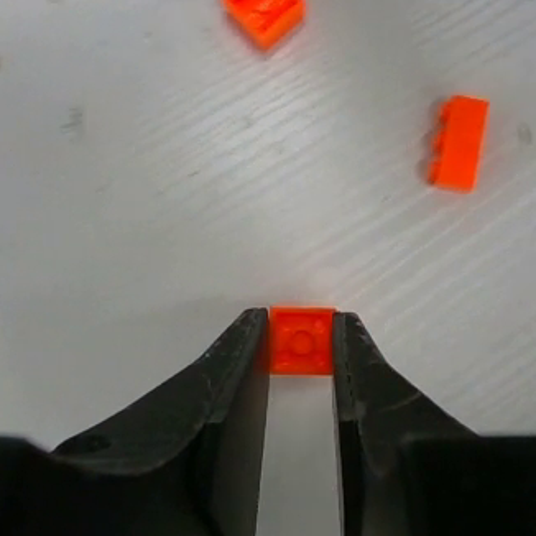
Prompt: How far does the orange two-stud lego at 461,124 extend at its longest, in cm?
Response: 2.5 cm

Prompt: For a 2.2 cm opening, is the orange two-stud lego at 461,124 narrow enough?
Response: yep

Prompt: What distance separates the small orange lego at 263,4 from the camera, in cm?
Response: 16.7 cm

